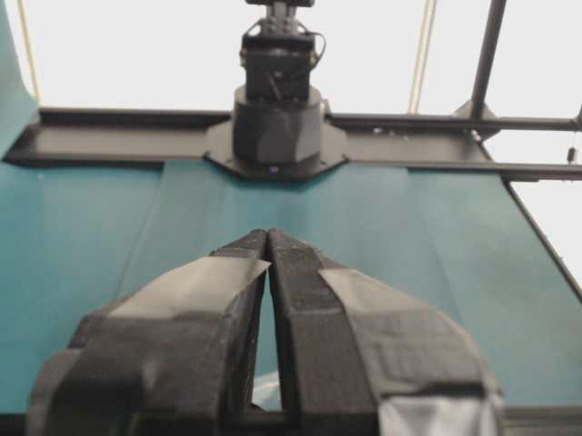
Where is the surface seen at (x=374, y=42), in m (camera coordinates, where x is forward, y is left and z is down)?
(1.053, -0.170, -0.314)

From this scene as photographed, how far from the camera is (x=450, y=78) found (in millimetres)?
1083

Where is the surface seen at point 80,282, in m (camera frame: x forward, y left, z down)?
(0.540, 0.187, 0.063)

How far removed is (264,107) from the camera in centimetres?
68.7

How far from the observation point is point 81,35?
1082mm

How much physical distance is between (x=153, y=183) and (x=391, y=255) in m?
0.30

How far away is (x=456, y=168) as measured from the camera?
2.398 ft

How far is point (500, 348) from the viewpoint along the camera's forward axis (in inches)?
18.70

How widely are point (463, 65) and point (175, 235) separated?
713mm

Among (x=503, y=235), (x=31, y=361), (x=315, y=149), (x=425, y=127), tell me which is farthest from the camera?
(x=425, y=127)

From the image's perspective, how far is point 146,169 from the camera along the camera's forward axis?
72.6 centimetres

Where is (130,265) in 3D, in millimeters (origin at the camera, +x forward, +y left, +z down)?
(557, 145, 50)

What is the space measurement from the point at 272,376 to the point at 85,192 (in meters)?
0.36

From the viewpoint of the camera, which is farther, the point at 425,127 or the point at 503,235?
the point at 425,127

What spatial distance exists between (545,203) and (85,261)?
0.51m

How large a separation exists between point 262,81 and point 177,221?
0.652 ft

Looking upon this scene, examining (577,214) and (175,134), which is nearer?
(577,214)

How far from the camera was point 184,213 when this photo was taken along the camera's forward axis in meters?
0.64

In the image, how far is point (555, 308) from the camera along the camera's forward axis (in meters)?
0.52

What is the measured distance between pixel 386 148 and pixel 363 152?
3.6cm

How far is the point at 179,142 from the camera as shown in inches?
30.99

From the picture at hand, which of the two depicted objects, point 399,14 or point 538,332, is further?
point 399,14

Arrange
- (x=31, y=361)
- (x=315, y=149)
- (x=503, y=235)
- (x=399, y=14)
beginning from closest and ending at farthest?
(x=31, y=361) → (x=503, y=235) → (x=315, y=149) → (x=399, y=14)
